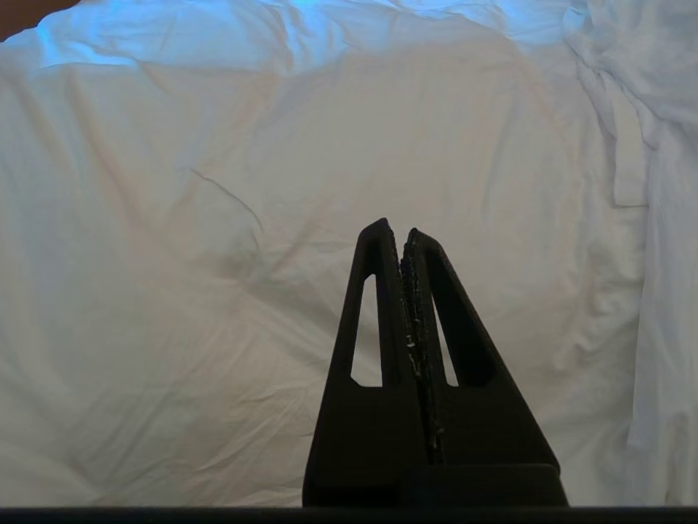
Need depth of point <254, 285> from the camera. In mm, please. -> About 417mm
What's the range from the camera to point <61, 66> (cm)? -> About 55cm
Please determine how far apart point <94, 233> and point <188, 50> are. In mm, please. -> About 283mm
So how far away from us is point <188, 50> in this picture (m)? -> About 0.59m
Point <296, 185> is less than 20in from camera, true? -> Yes
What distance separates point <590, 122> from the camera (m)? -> About 0.44m
